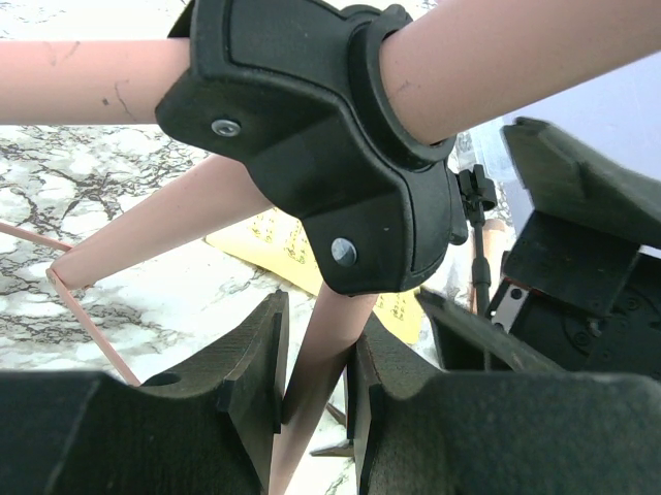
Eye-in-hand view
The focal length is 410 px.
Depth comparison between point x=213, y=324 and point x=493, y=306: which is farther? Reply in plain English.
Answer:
Point x=213, y=324, it's more distant.
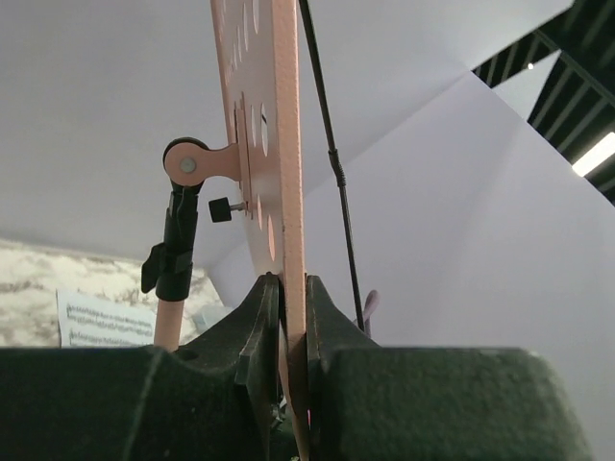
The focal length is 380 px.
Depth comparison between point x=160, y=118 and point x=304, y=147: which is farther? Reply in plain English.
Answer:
Point x=304, y=147, it's more distant.
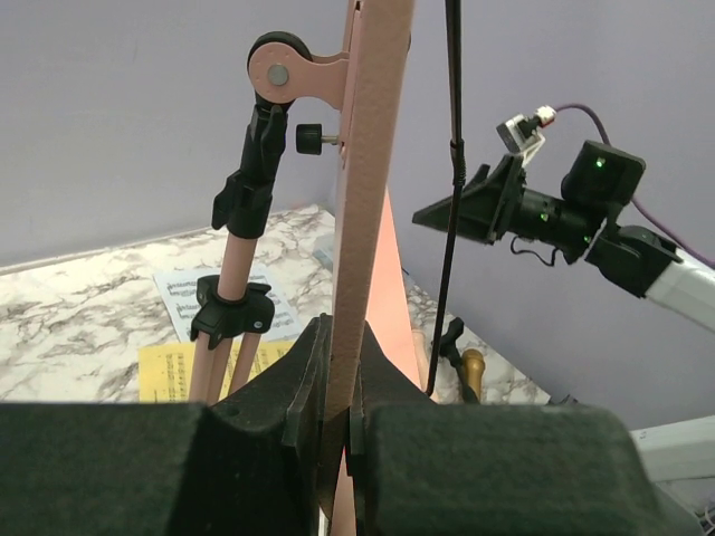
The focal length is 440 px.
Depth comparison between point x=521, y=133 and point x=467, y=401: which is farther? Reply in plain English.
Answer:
Point x=467, y=401, it's more distant.
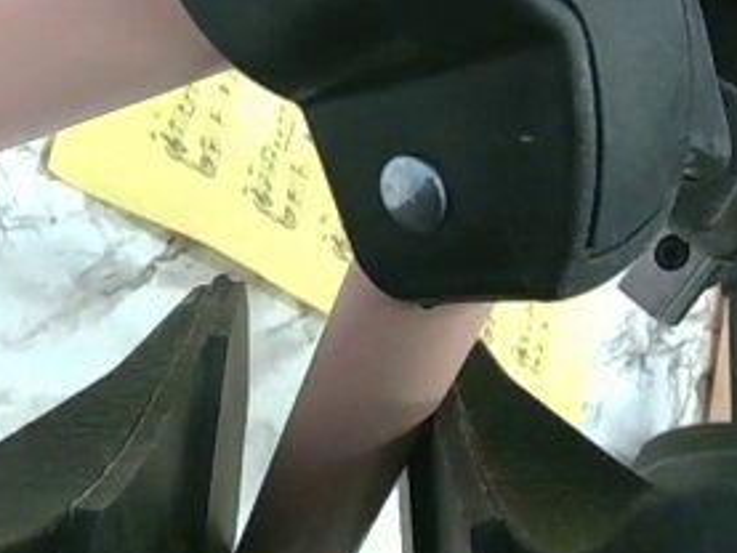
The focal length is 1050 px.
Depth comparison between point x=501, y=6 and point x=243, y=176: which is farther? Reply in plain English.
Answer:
Point x=243, y=176, it's more distant.
